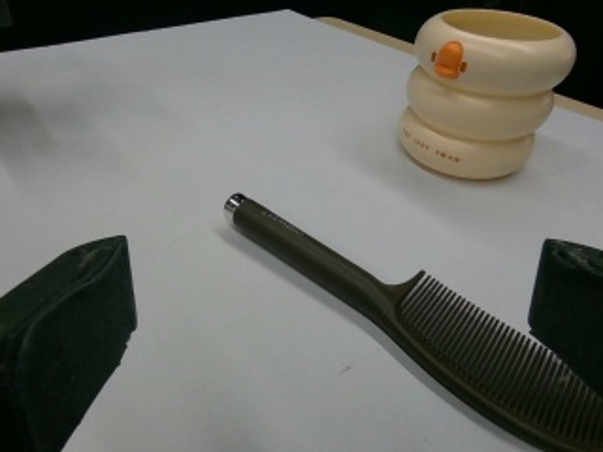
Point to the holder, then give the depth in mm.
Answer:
(487, 91), 260 mm

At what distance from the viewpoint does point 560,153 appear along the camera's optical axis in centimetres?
34.4

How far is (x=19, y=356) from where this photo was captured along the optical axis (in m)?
0.05

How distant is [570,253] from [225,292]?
0.17 meters

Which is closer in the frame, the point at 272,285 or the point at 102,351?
the point at 102,351

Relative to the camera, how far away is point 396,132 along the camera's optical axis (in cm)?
36.2

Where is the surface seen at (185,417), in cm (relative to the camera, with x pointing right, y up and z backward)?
(-4.8, -7.9, -16.8)

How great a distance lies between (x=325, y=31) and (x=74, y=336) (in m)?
0.61

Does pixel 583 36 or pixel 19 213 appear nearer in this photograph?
pixel 19 213

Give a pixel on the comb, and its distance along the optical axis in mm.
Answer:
(424, 319), 199 mm

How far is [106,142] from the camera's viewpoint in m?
0.33

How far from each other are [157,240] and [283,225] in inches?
3.09

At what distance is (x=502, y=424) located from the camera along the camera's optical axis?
0.17 meters

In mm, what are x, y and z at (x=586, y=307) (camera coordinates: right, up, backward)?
(53, -15, -76)

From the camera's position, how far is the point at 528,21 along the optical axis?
0.968 feet

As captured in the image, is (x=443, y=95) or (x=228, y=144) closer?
(x=443, y=95)

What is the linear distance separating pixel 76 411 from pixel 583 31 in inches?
76.73

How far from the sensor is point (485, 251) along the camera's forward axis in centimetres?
24.9

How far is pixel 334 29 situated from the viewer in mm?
602
